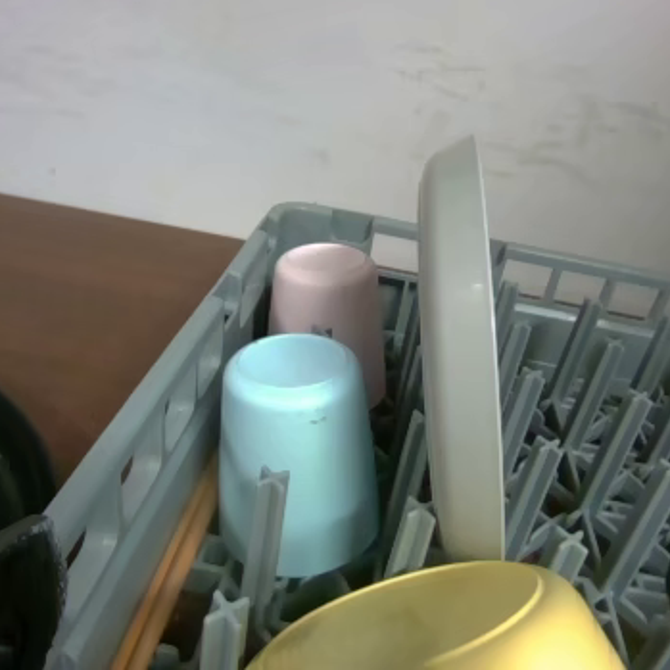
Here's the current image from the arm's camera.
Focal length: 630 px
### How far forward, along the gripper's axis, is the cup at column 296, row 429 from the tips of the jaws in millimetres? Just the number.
128

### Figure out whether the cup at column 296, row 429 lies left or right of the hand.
left

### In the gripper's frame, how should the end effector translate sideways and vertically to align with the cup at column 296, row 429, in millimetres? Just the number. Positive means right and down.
[-24, 65]

